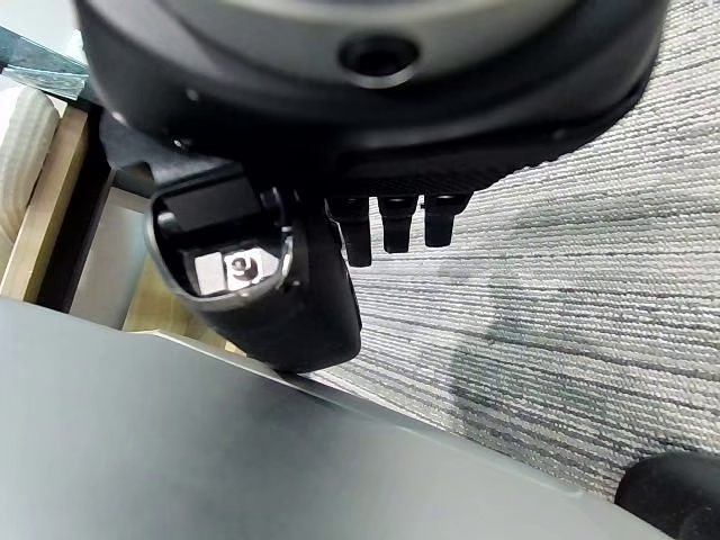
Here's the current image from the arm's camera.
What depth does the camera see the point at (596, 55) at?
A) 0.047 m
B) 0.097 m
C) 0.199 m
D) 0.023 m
A) 0.047 m
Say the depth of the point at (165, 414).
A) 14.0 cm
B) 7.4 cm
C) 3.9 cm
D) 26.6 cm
B) 7.4 cm
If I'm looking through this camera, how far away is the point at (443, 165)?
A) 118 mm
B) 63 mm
B) 63 mm
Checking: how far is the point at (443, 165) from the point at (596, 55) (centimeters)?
2.5 cm.
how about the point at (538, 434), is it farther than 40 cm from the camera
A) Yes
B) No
B) No
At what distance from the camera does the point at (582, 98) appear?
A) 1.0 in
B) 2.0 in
B) 2.0 in
